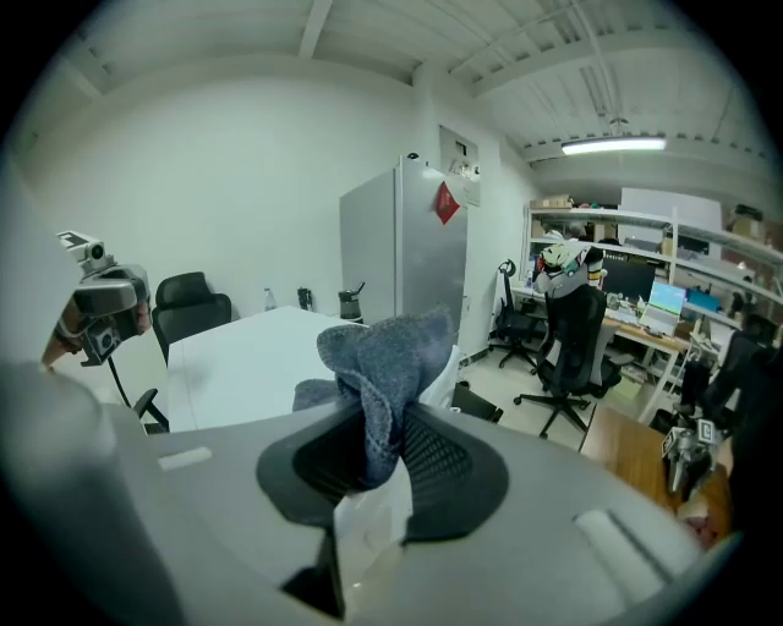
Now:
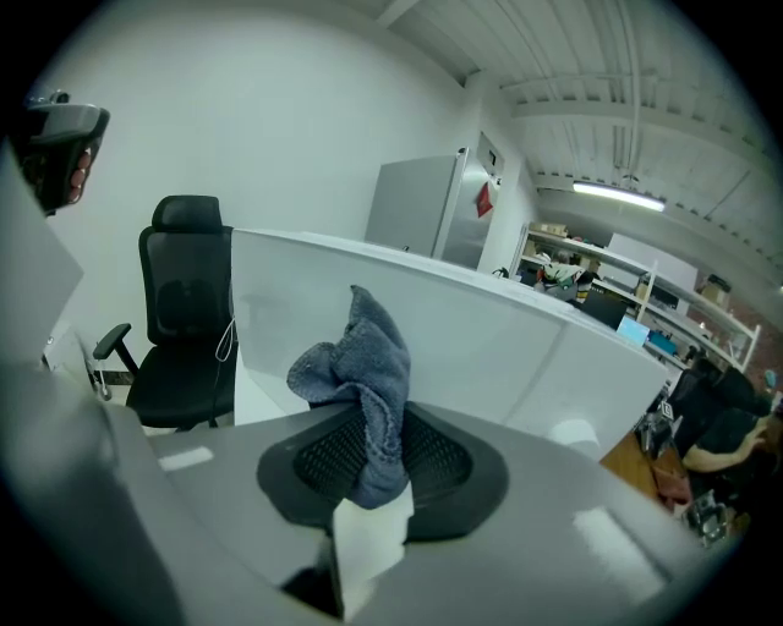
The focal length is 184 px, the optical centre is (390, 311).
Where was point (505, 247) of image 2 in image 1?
[506, 237]
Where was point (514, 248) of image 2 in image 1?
[520, 234]
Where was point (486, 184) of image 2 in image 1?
[443, 184]
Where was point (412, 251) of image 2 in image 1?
[373, 282]
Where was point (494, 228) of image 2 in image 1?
[482, 222]
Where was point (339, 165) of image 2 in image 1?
[301, 209]
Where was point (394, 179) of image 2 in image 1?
[351, 208]
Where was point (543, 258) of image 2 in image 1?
[554, 236]
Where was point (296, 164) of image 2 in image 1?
[261, 221]
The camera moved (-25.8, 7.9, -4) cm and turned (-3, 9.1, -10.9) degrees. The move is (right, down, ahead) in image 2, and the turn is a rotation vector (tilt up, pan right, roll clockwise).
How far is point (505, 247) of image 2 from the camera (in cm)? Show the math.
In image 1: (506, 237)
Lens distortion: too large to triangulate
Depth ≈ 230.3 cm
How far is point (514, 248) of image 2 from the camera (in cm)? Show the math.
In image 1: (520, 234)
Lens distortion: too large to triangulate
Depth ≈ 253.7 cm
